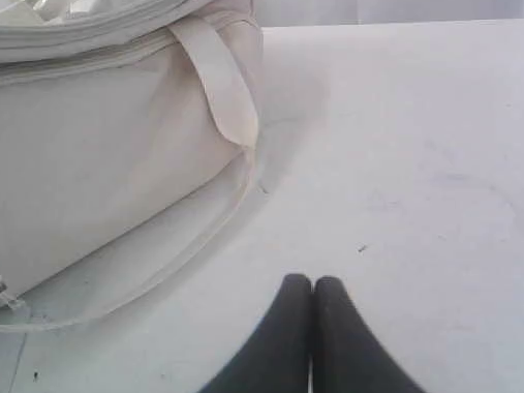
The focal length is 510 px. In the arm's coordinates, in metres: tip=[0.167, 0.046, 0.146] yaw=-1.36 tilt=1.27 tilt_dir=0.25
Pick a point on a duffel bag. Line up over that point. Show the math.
Duffel bag: at (98, 139)
Going straight down, the gripper lands: below the image
Offset right in the image ≈ -0.150 m
Offset up in the image ≈ 0.212 m
Image right, in the arm's axes = (cos(yaw), sin(yaw)) = (cos(-1.36), sin(-1.36)) = (0.209, -0.978)
Image up, in the arm's axes = (-sin(yaw), cos(yaw)) = (0.978, 0.209)
Move = offset right × image right + offset up × image up = -0.150 × (0.209, -0.978) + 0.212 × (0.978, 0.209) = (0.176, 0.191) m
Goal = tip + move = (0.167, 0.046) + (0.176, 0.191) = (0.343, 0.237) m
Distance to move = √(0.176² + 0.191²) = 0.260 m
Lined up before moving (within 0.02 m)? 0.260 ≥ 0.02, so no
